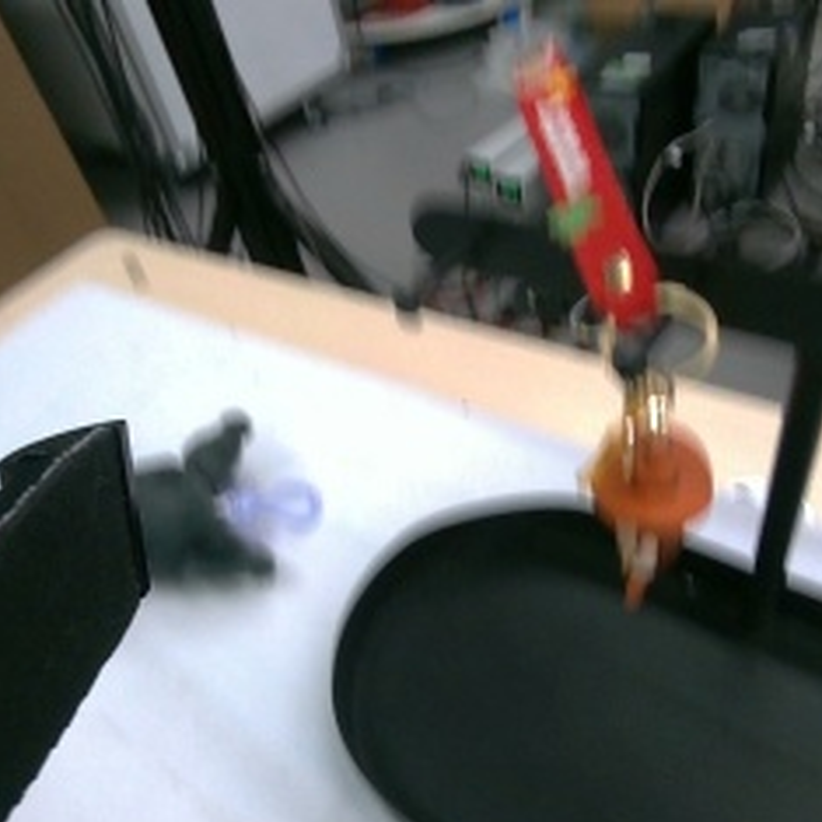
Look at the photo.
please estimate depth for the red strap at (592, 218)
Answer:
0.20 m
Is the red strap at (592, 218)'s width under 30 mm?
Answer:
yes
